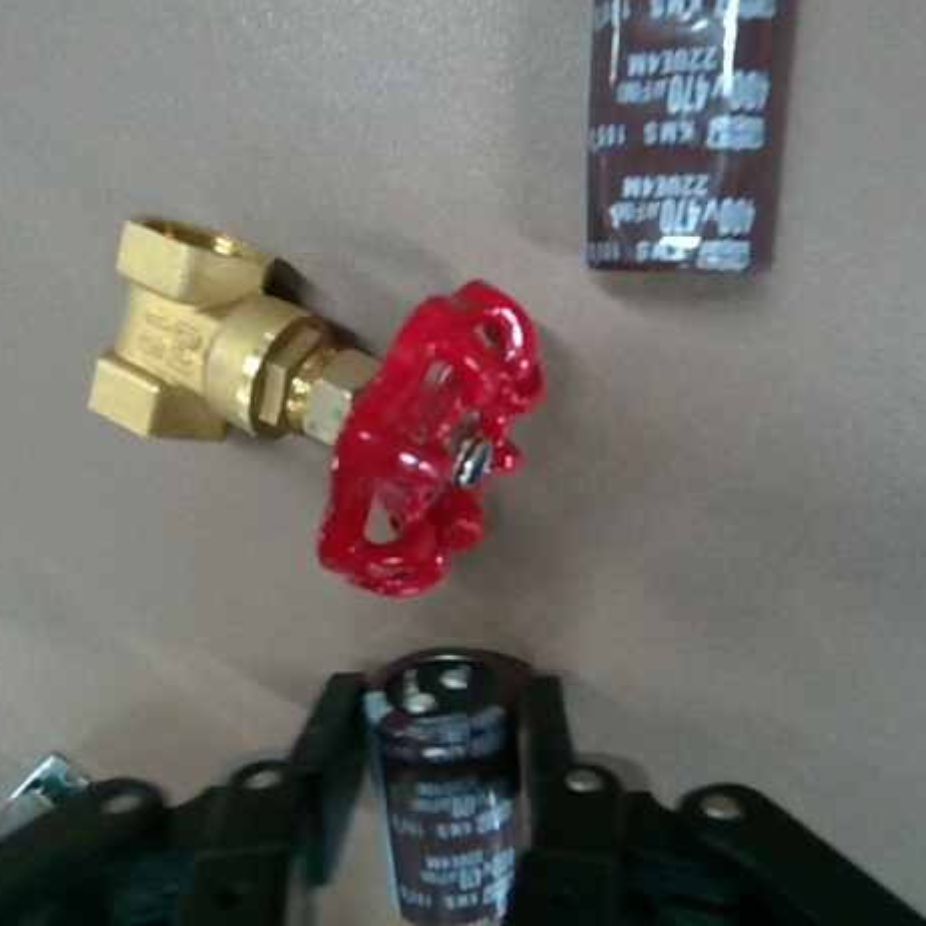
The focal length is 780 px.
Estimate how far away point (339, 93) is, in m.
0.136
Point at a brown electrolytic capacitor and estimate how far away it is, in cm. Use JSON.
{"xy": [694, 39], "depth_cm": 10.5}
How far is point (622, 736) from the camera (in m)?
0.164
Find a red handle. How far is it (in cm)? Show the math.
Pixel: (423, 439)
Endpoints: (357, 584), (508, 298)
Apparent size = √((508 - 357)² + (584 - 298)²) = 323 px
True size ≈ 4.8 cm
Depth = focal length × true size / apparent size = 780 × 4.8 / 323 = 11.6 cm
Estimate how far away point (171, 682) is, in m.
0.173
